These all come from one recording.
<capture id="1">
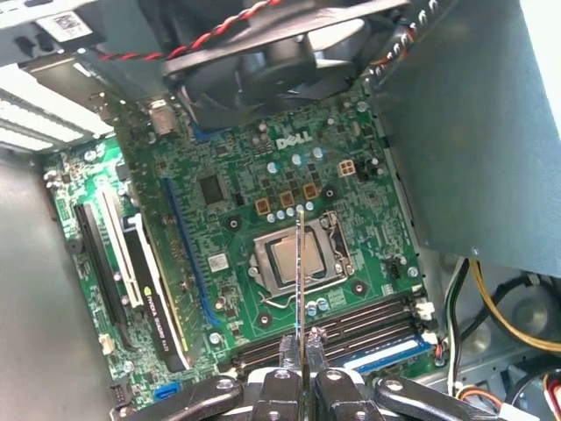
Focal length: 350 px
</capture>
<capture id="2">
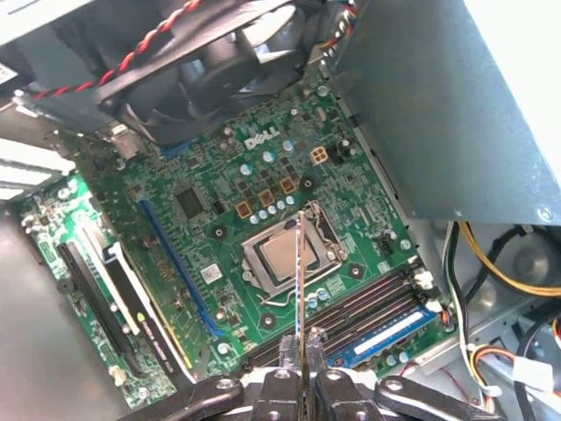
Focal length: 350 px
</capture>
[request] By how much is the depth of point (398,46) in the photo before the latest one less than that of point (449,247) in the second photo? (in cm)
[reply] 4.3
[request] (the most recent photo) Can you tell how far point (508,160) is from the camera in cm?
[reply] 14.2
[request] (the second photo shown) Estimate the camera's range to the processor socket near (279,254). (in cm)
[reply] 25.4
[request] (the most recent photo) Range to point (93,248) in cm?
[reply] 23.8
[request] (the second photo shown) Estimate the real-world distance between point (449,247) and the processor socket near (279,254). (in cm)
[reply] 12.7
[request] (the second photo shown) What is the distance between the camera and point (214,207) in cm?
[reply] 25.1
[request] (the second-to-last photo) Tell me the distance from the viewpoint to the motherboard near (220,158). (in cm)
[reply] 25.8
